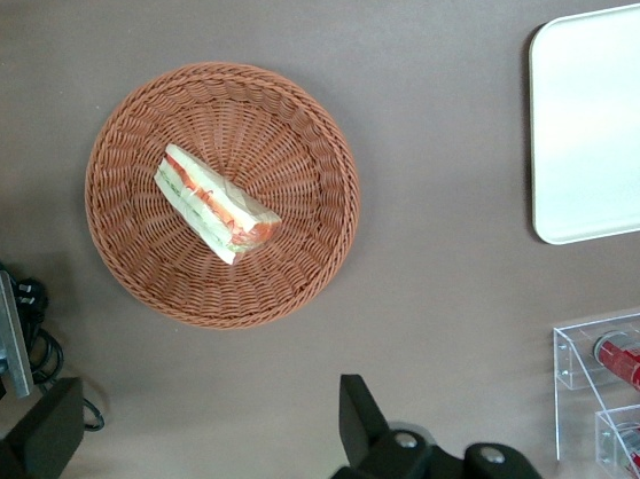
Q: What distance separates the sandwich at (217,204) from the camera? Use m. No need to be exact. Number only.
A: 0.43
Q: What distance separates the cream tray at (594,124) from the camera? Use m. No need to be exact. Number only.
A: 0.52
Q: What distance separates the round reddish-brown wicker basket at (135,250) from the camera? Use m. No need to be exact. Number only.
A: 0.52
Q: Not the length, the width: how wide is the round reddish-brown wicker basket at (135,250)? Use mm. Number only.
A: 291
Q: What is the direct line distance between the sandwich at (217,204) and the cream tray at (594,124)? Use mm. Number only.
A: 449
